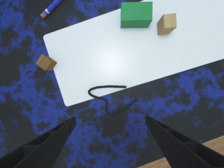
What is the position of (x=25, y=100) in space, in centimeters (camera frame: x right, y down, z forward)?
(-25.1, 4.7, 32.7)

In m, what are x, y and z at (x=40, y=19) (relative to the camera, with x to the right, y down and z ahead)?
(-0.199, -0.179, 0.315)

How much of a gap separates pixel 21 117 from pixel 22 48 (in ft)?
0.662

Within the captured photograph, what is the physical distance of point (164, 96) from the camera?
1.010 feet

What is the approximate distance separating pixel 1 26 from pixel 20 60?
4.43 inches

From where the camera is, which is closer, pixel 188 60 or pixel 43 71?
pixel 188 60

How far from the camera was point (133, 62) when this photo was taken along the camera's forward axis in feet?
1.009

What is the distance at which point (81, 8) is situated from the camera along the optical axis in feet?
1.011

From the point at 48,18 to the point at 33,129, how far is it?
1.050 ft

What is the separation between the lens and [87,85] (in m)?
0.316

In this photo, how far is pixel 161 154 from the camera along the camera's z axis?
0.315 metres

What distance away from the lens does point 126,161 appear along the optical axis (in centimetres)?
32.1

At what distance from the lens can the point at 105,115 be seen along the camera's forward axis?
0.318 meters

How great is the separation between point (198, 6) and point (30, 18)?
45.7cm

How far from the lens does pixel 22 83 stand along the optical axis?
0.326 metres

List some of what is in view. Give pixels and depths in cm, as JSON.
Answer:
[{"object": "block", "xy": [46, 62], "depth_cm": 28.8}]
